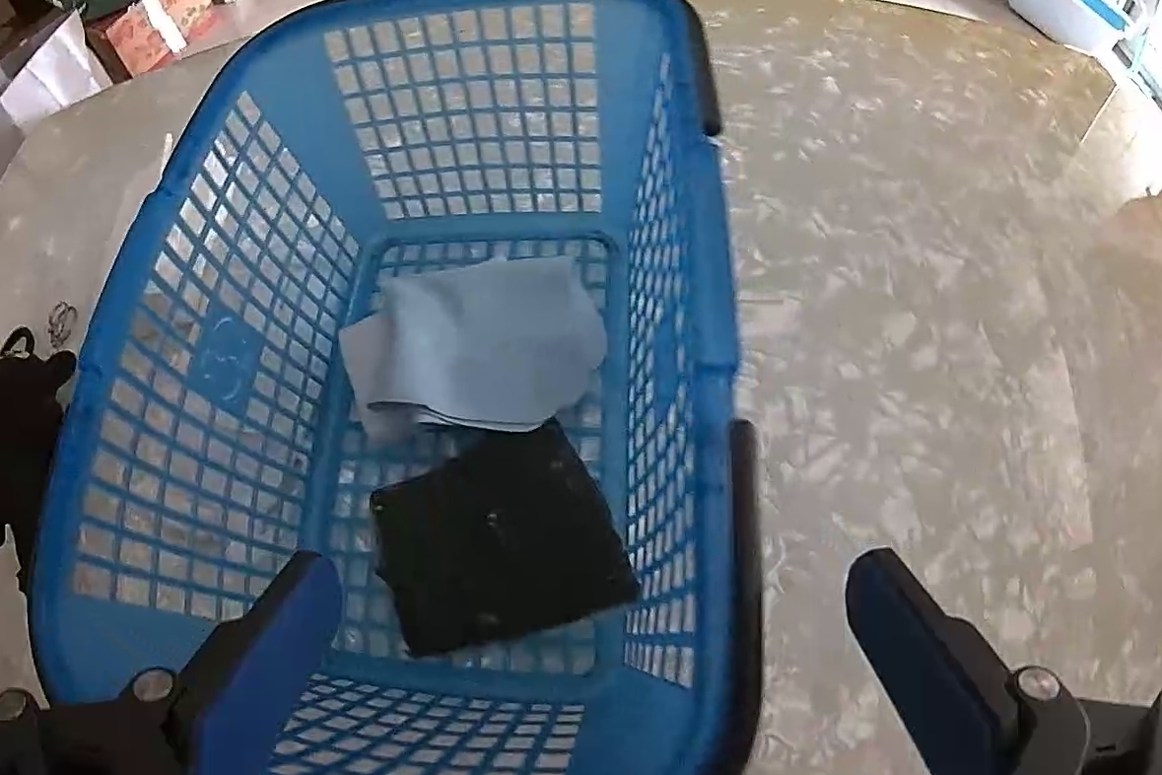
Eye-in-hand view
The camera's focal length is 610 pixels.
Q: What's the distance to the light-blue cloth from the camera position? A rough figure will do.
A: 234 millimeters
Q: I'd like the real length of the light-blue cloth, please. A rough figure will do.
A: 105 millimeters
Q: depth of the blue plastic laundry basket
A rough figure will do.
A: 230 millimeters
